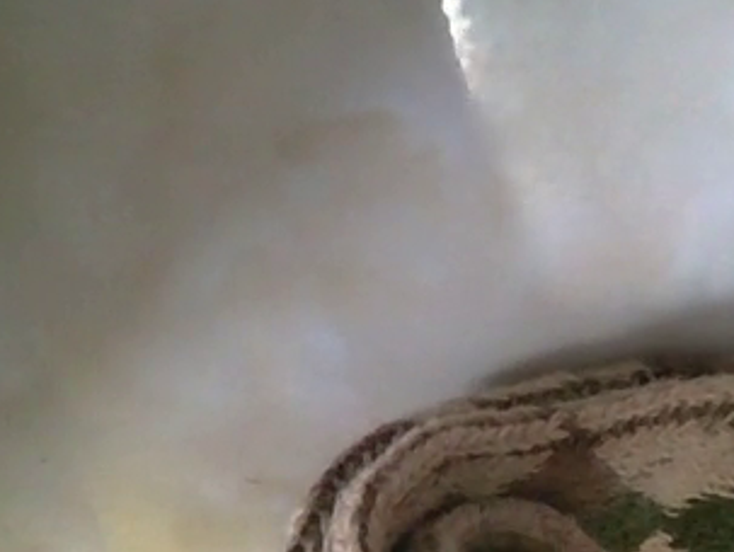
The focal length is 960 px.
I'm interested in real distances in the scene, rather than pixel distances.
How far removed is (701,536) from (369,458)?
3.5 centimetres

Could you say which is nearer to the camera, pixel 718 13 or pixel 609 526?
pixel 718 13

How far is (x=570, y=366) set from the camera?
0.258 ft

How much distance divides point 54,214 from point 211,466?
1.14 inches

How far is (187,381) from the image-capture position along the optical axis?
70 mm

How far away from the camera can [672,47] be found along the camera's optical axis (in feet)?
0.19

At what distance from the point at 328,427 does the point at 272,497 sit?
0.034 feet

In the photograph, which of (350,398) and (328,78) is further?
(350,398)

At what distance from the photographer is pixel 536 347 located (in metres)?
0.08

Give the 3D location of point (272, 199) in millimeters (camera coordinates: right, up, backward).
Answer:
(-6, 5, -60)

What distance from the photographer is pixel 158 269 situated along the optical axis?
0.06 m

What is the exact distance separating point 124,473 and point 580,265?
39mm

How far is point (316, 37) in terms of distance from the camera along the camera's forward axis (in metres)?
0.05

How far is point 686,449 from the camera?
0.261ft

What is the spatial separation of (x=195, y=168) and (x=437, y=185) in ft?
0.05

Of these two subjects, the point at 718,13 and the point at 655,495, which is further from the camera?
the point at 655,495

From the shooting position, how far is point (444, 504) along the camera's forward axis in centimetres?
7.7

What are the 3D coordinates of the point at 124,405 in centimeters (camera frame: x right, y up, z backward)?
(-1.8, -1.0, -7.0)

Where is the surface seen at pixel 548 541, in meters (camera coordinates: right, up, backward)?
(0.016, -0.023, -0.081)

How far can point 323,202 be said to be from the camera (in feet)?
0.20
